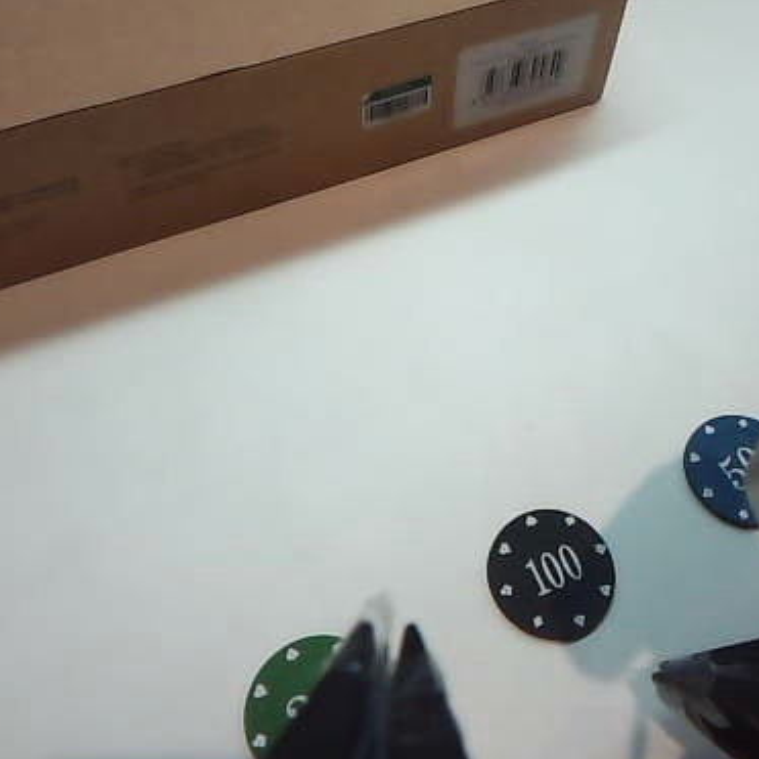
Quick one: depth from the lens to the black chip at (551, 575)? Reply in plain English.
The black chip at (551, 575) appears at a camera distance of 27.8 centimeters.
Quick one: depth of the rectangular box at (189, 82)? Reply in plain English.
The rectangular box at (189, 82) appears at a camera distance of 29.0 centimeters.
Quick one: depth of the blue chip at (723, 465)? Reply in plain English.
The blue chip at (723, 465) appears at a camera distance of 30.4 centimeters.
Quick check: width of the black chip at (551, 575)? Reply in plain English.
Side to side, the width of the black chip at (551, 575) is about 3.9 centimeters.
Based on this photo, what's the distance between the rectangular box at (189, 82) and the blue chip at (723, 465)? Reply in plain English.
The actual distance between the rectangular box at (189, 82) and the blue chip at (723, 465) is close to 21.0 centimeters.
